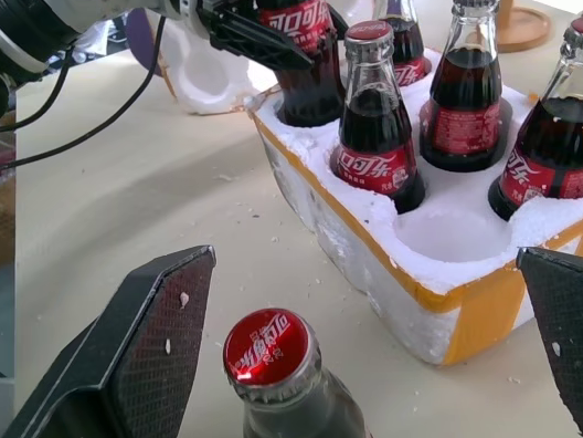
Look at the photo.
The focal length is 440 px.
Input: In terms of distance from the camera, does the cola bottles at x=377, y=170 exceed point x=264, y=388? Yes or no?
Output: Yes.
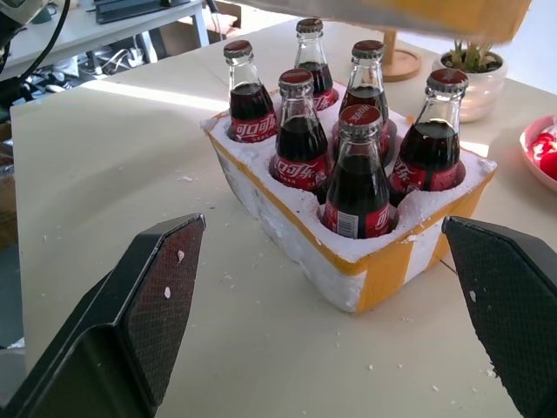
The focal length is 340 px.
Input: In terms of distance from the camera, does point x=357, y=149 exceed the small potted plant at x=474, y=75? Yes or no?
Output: No.
